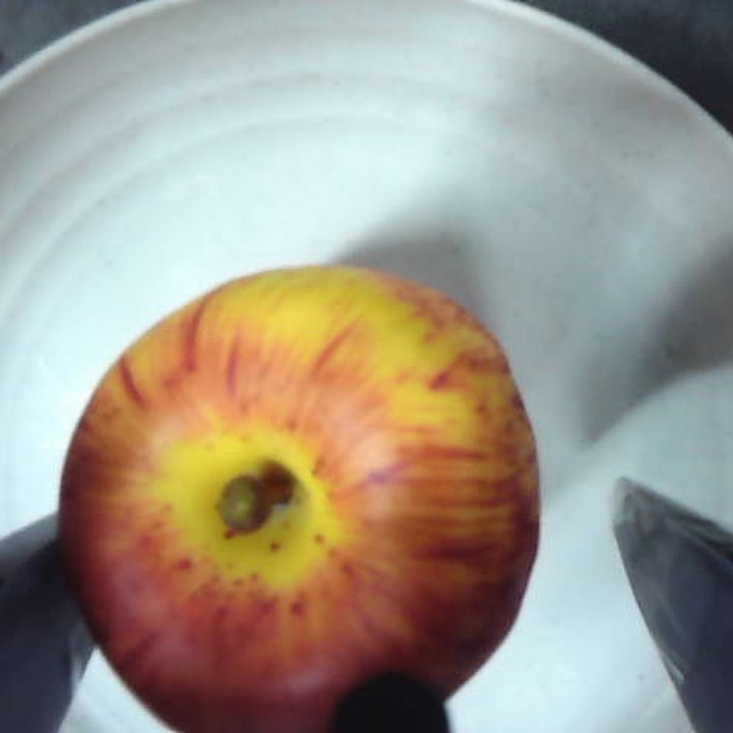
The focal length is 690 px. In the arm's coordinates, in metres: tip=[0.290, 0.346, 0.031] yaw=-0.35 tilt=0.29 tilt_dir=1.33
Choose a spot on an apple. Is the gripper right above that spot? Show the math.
Apple: pixel (300, 497)
Spot straight below the gripper: (379, 497)
Error right in the picture ≈ -0.009 m
Error up in the picture ≈ 0.013 m
Picture right, in the arm's axes = (cos(yaw), sin(yaw)) = (cos(-0.35), sin(-0.35)) = (0.939, -0.343)
Picture up, in the arm's axes = (-sin(yaw), cos(yaw)) = (0.343, 0.939)
Move = error right × picture right + error up × picture up = -0.009 × (0.939, -0.343) + 0.013 × (0.343, 0.939) = (-0.004, 0.015) m
Target = tip + move = (0.290, 0.346) + (-0.004, 0.015) = (0.286, 0.361) m
Distance to move = √((-0.004)² + 0.015²) = 0.016 m
Lined up (within 0.02 m)? 0.016 < 0.02, so yes
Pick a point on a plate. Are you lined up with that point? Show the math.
Plate: pixel (567, 185)
Spot straight below the gripper: (379, 497)
Error right in the picture ≈ 0.037 m
Error up in the picture ≈ 0.062 m
Picture right, in the arm's axes = (cos(yaw), sin(yaw)) = (cos(-0.35), sin(-0.35)) = (0.939, -0.343)
Picture up, in the arm's axes = (-sin(yaw), cos(yaw)) = (0.343, 0.939)
Move = error right × picture right + error up × picture up = 0.037 × (0.939, -0.343) + 0.062 × (0.343, 0.939) = (0.056, 0.046) m
Target = tip + move = (0.290, 0.346) + (0.056, 0.046) = (0.346, 0.392) m
Distance to move = √(0.056² + 0.046²) = 0.072 m
Lined up (within 0.02 m)? 0.072 ≥ 0.02, so no
